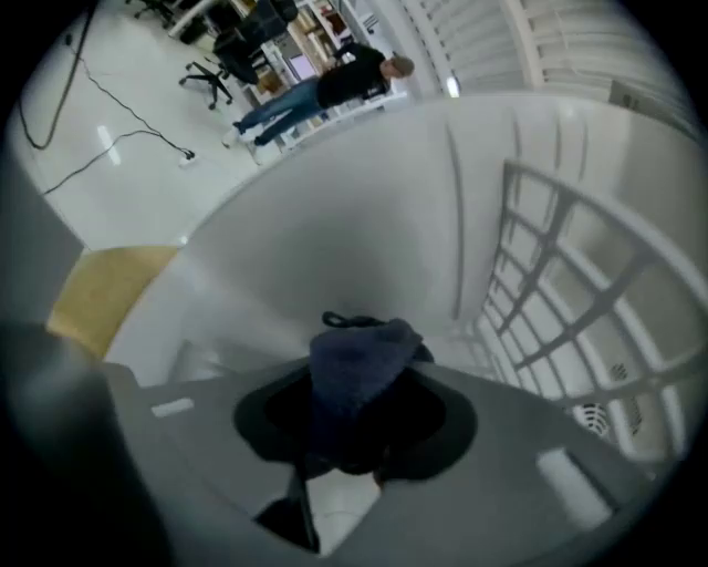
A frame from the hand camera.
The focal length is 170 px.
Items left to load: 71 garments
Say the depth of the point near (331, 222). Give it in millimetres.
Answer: 85 millimetres
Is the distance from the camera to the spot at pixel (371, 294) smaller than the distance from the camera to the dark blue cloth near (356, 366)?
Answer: No
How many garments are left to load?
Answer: 71 garments
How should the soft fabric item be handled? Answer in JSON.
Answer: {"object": "fabric item", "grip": "pinch a fold firmly", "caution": "lift slowly so it doesn't snag"}
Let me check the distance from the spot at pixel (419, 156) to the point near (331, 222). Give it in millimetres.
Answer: 56 millimetres
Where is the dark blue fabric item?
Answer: Between the gripper's jaws
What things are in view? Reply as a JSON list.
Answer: ["person", "office chair", "black cables", "shelves", "white tub with a grid-like side", "dark blue fabric item", "gripper"]
